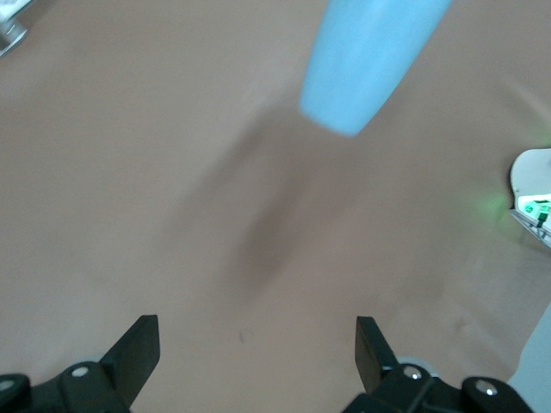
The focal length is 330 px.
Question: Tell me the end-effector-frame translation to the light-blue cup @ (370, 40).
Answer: 87 millimetres right / 192 millimetres up / 128 millimetres forward

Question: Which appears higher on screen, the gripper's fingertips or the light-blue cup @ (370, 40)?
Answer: The light-blue cup @ (370, 40)

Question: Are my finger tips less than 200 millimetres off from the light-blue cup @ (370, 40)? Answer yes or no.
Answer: No

